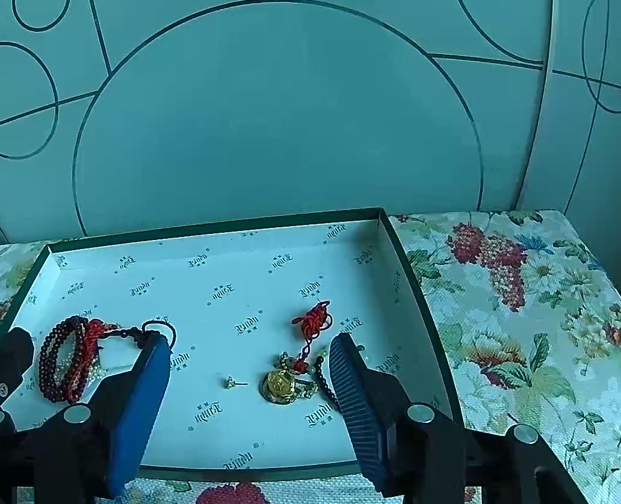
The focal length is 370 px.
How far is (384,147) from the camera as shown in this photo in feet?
1.23

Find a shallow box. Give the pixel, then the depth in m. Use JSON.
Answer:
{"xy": [191, 473], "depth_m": 0.164}

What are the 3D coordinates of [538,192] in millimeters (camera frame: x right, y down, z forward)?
(316, -79, 435)

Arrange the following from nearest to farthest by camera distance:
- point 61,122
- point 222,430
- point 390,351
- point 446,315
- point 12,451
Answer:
1. point 12,451
2. point 222,430
3. point 390,351
4. point 446,315
5. point 61,122

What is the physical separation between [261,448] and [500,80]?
1.325 feet

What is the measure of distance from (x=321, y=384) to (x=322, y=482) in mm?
67

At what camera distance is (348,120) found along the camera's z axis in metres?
0.35

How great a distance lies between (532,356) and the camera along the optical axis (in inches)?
9.66

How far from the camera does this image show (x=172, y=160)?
36.4 cm

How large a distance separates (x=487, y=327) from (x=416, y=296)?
7.4 centimetres

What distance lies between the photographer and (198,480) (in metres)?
0.18

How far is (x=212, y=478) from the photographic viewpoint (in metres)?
0.17

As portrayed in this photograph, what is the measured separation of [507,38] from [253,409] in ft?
1.35

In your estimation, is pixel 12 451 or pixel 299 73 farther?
pixel 299 73

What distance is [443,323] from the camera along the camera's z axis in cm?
27.6

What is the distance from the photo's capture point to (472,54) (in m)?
0.31

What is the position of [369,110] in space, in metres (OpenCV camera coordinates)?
(0.062, -0.140, 0.349)

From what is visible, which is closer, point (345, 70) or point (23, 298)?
point (23, 298)
